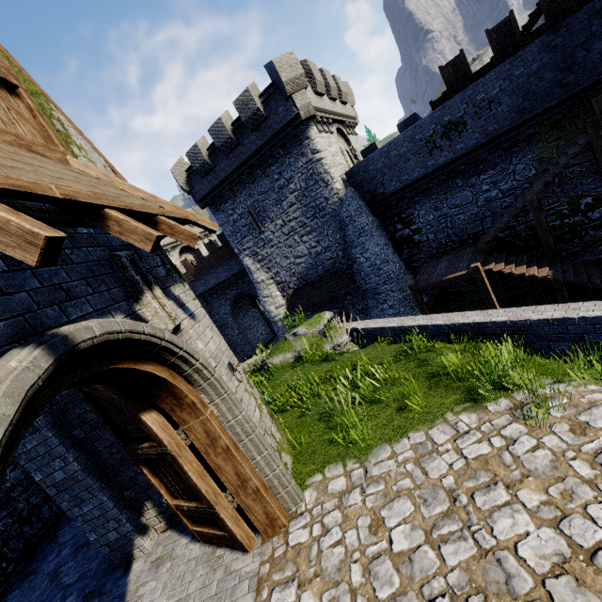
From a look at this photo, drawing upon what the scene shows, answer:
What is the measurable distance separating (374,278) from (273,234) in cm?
782

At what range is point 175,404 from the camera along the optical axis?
13.2ft

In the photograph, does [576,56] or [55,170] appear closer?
[55,170]

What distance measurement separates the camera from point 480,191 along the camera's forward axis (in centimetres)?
1611

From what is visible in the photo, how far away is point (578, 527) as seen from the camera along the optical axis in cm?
286

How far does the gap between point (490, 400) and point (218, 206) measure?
70.7 ft

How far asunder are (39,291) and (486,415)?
5688mm

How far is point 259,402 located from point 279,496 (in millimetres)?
1635

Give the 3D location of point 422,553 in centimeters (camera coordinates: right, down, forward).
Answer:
(135, 280, 333)

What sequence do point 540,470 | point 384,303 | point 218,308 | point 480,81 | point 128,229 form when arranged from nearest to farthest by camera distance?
point 128,229 < point 540,470 < point 480,81 < point 384,303 < point 218,308

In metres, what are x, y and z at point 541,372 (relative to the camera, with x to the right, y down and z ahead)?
(3.94, 1.18, 4.93)

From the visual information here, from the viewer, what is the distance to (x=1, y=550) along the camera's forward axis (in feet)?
24.3

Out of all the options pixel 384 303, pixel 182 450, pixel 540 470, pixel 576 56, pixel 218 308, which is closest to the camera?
pixel 540 470

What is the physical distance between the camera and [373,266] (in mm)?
18531

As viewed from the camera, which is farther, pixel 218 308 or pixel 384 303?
pixel 218 308

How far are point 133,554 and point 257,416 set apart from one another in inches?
140

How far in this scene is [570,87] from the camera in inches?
485

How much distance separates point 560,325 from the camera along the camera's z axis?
5699 millimetres

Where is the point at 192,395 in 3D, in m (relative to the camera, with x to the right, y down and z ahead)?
(-1.47, 1.28, 4.07)

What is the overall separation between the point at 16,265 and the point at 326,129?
19.7 metres

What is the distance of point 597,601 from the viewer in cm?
241

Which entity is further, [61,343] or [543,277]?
[543,277]

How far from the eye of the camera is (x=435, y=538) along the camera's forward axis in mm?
3396
